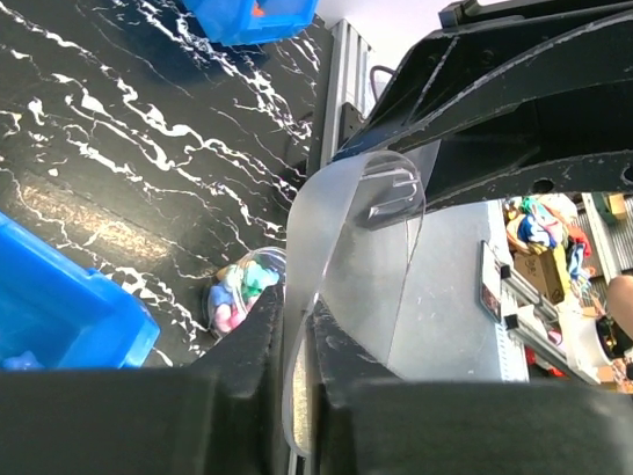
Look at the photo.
**Question:** what depth is the spot at pixel (234, 82) at
Measure in mm. Number only.
**Answer:** 542

**Question:** From where the camera stands, is the spot at pixel (591, 0) or the spot at pixel (238, 188) closer?
**Answer:** spot at pixel (591, 0)

**Question:** Depth estimate for the spot at pixel (157, 191), please. Measure in mm. Number only.
**Answer:** 410

**Question:** Please tell me the depth of the spot at pixel (579, 102) as seen from the camera. Measure in mm. Number only.
**Answer:** 186

**Question:** Work out how far the spot at pixel (187, 217) is from the camera's viewpoint. Measure in mm. Number only.
**Answer:** 426

**Question:** The spot at pixel (579, 102) to the spot at pixel (596, 36), how far (mm)? Number only.
**Answer:** 39

